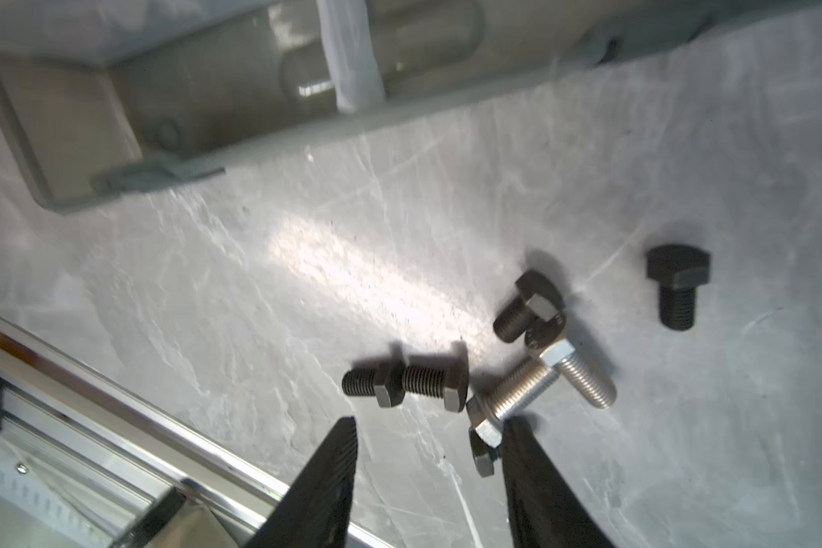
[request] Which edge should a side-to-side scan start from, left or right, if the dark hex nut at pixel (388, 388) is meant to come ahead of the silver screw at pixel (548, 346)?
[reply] left
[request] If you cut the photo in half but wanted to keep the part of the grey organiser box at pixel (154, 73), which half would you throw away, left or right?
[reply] right
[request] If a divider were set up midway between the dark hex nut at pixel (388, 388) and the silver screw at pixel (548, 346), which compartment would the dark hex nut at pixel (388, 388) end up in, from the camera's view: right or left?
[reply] left
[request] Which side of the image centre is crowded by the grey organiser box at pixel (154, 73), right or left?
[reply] left
